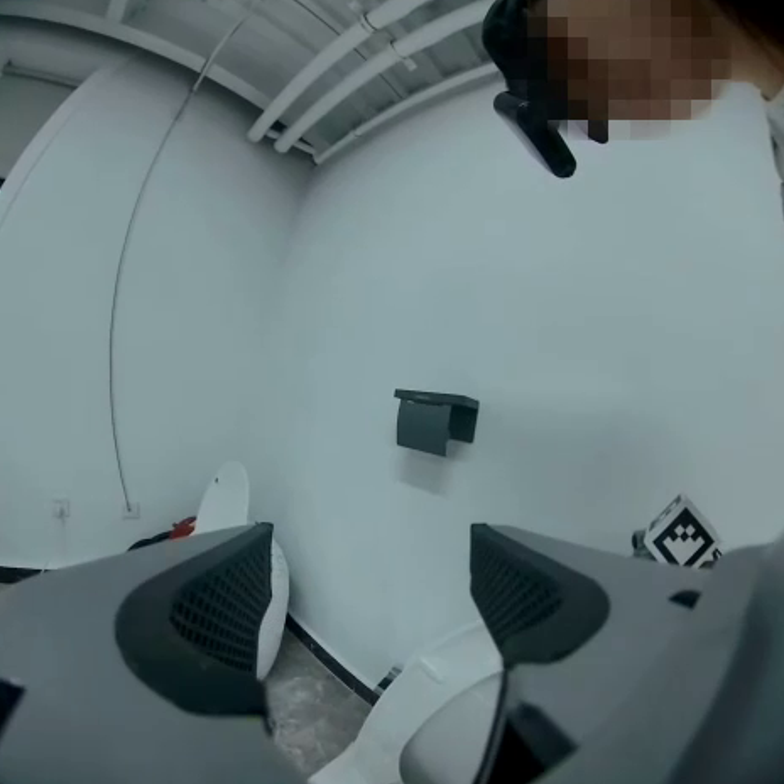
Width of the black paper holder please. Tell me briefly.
Width-wise, the black paper holder comes in at 130 mm.
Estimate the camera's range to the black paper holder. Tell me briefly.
Seen from the camera, the black paper holder lies at a depth of 529 mm.
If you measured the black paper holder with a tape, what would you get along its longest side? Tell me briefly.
The physical length of the black paper holder comes to roughly 185 mm.
